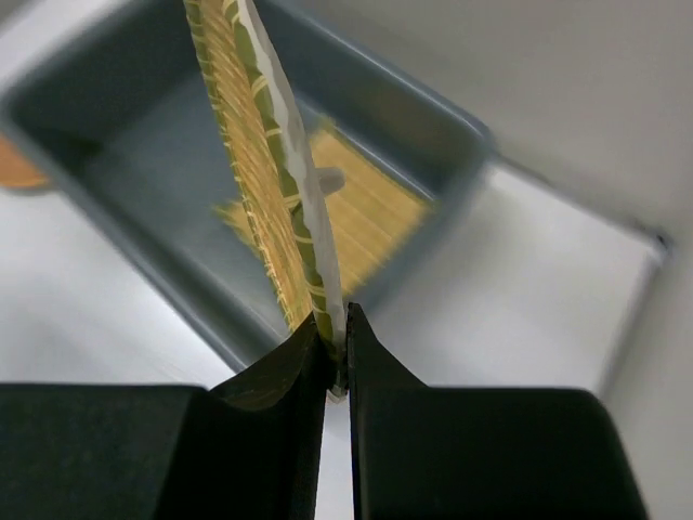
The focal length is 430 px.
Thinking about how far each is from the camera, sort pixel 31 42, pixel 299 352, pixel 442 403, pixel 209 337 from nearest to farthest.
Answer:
pixel 442 403
pixel 299 352
pixel 209 337
pixel 31 42

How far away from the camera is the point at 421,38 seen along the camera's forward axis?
0.550m

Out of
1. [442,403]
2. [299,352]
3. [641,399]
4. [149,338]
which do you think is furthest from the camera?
[149,338]

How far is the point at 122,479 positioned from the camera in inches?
1.17

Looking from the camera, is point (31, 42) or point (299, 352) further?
point (31, 42)

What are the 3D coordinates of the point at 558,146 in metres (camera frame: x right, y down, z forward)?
(0.275, -0.150, 0.574)

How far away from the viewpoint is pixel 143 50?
0.568 meters

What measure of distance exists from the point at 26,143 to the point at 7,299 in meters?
0.226

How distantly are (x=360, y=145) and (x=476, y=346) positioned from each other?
32.8 centimetres

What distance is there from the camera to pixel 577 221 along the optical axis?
0.599 meters

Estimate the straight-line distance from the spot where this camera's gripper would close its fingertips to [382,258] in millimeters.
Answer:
413

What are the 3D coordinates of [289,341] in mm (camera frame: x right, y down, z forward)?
(-17, 21, 106)

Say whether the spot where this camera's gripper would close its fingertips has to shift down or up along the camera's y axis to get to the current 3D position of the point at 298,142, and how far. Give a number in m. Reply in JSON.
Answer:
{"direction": "up", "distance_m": 0.047}

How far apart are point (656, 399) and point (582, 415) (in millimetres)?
566

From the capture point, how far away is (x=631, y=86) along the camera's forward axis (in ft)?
1.461

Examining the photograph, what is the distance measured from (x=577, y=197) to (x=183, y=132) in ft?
1.987

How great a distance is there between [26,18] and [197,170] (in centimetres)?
47.6

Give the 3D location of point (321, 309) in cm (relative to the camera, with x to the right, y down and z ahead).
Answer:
(-1.0, 1.4, 11.6)

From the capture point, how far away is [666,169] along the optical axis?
50.7 cm

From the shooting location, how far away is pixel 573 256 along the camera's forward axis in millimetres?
580

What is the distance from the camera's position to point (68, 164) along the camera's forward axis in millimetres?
563

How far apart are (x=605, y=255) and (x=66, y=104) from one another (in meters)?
0.739

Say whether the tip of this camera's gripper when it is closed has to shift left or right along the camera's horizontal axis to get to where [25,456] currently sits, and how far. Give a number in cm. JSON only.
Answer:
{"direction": "left", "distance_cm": 1.8}

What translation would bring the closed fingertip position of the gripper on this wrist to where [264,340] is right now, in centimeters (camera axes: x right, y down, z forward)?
(-10.8, 8.5, 38.0)

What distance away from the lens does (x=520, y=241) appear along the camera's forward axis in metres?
0.586

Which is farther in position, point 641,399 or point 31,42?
point 31,42
